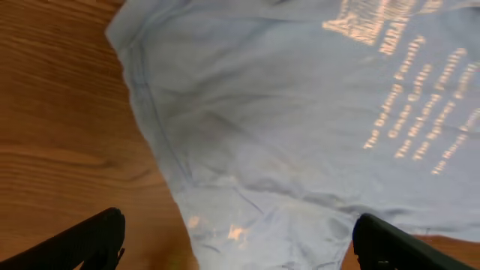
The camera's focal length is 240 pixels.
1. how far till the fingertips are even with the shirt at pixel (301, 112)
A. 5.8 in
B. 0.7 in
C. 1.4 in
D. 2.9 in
A
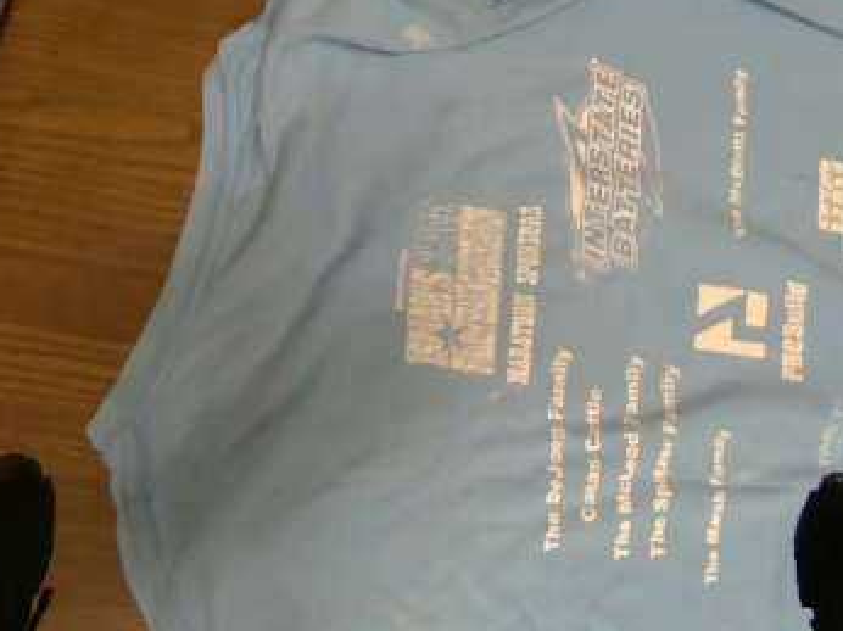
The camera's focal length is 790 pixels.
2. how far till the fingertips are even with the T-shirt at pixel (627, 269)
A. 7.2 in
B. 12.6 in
B
